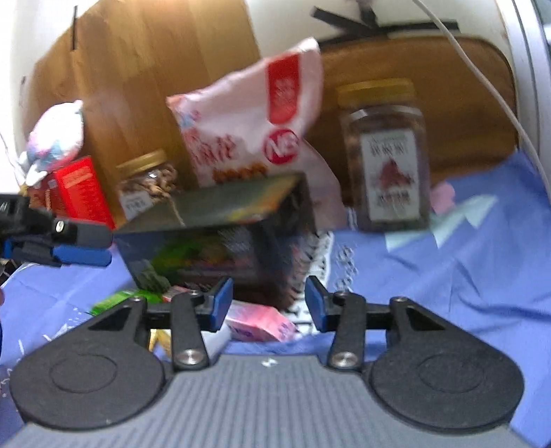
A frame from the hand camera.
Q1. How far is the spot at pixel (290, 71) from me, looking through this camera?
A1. It's roughly 26.6 cm from the lens.

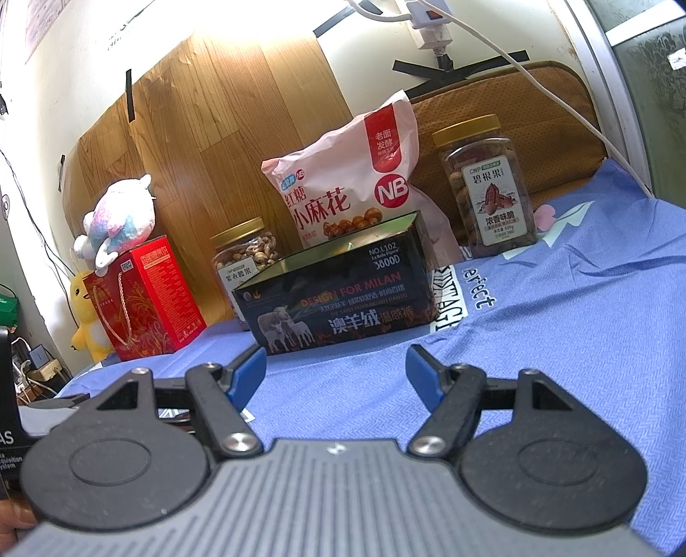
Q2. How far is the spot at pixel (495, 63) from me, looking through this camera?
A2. It's roughly 35.0 cm from the lens.

